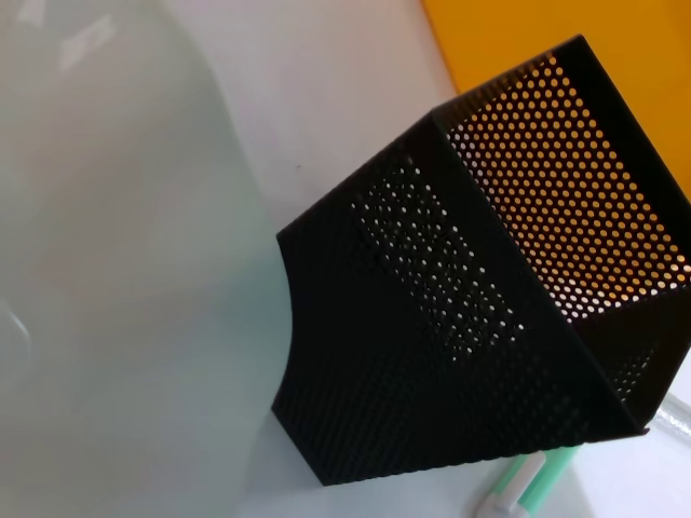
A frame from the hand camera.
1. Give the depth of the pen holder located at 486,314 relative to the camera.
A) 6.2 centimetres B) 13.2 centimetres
B
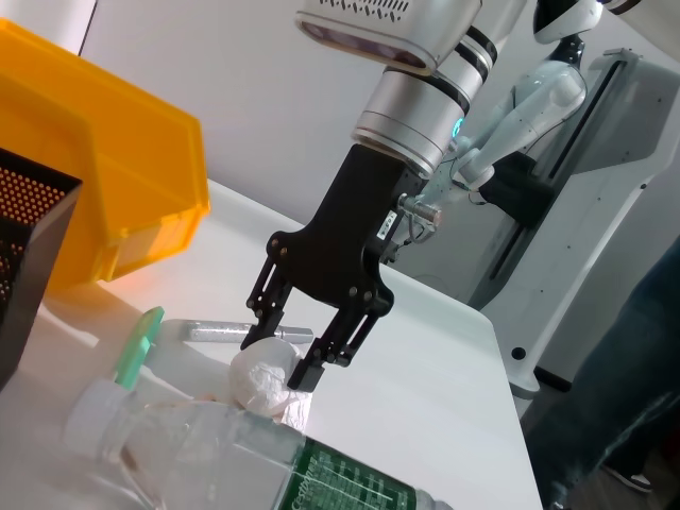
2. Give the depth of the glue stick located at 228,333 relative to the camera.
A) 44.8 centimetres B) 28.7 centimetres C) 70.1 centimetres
A
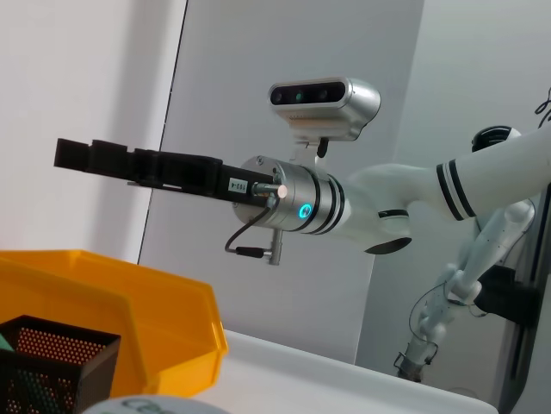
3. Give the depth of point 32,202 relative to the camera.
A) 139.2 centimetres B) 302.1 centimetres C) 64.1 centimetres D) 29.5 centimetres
C
